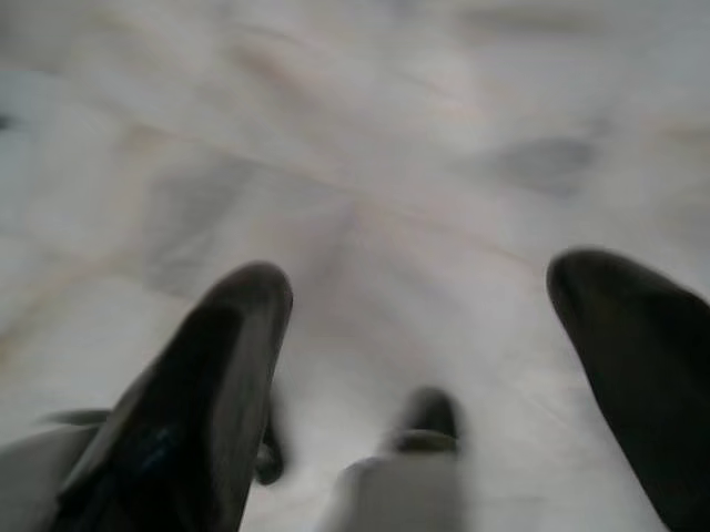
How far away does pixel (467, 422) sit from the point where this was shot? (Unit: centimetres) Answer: 58.4 centimetres.
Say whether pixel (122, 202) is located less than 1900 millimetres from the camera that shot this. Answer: Yep.
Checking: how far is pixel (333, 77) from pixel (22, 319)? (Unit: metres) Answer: 0.739 metres.
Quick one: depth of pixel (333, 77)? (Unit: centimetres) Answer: 77.3 centimetres.
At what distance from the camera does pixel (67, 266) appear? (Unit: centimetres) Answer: 82.9 centimetres.
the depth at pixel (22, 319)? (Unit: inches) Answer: 33.3 inches.
